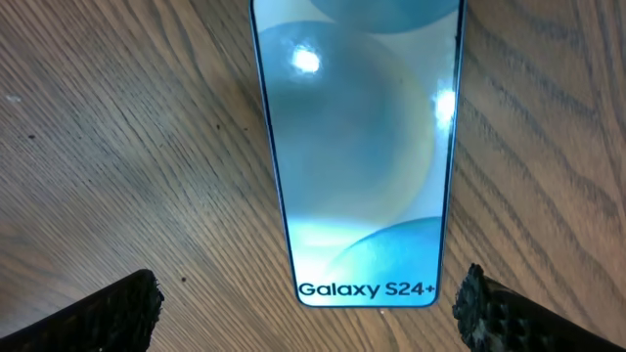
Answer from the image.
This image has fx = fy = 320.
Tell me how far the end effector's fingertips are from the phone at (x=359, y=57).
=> 83 mm
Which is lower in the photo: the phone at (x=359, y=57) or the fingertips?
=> the fingertips
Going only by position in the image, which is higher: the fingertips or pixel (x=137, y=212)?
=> pixel (x=137, y=212)
